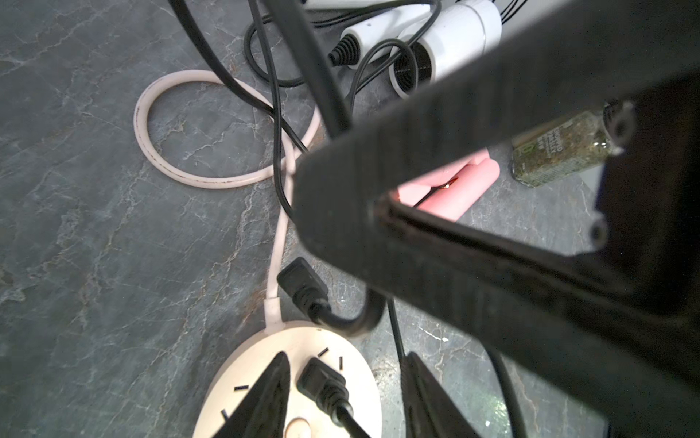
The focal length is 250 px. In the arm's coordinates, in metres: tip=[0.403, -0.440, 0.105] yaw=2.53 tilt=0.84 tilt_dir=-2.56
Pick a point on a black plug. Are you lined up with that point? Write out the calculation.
Black plug: at (322, 380)
Where the gripper would land, going straight down: (307, 338)
Error right in the picture ≈ 0.005 m
Error up in the picture ≈ -0.020 m
Picture right, in the arm's axes = (cos(yaw), sin(yaw)) = (cos(2.53), sin(2.53)) = (-0.819, 0.574)
Picture up, in the arm's axes = (-sin(yaw), cos(yaw)) = (-0.574, -0.819)
Move = error right · picture right + error up · picture up = 0.005 · (-0.819, 0.574) + (-0.020) · (-0.574, -0.819) = (0.007, 0.019) m
Target = tip + move = (0.403, -0.440) + (0.007, 0.019) = (0.410, -0.421) m
Distance to move = √(0.007² + 0.019²) = 0.02025 m
Lined up (within 0.02 m)? 0.02025 ≥ 0.02, so no
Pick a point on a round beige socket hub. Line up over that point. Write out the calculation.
Round beige socket hub: at (250, 367)
Where the gripper would land, going straight down: (307, 338)
Error right in the picture ≈ -0.032 m
Error up in the picture ≈ -0.014 m
Picture right, in the arm's axes = (cos(yaw), sin(yaw)) = (cos(2.53), sin(2.53)) = (-0.819, 0.574)
Picture up, in the arm's axes = (-sin(yaw), cos(yaw)) = (-0.574, -0.819)
Move = error right · picture right + error up · picture up = -0.032 · (-0.819, 0.574) + (-0.014) · (-0.574, -0.819) = (0.034, -0.007) m
Target = tip + move = (0.403, -0.440) + (0.034, -0.007) = (0.437, -0.447) m
Distance to move = √(0.034² + (-0.007)²) = 0.035 m
Lined up already (within 0.02 m)? 0.035 ≥ 0.02, so no
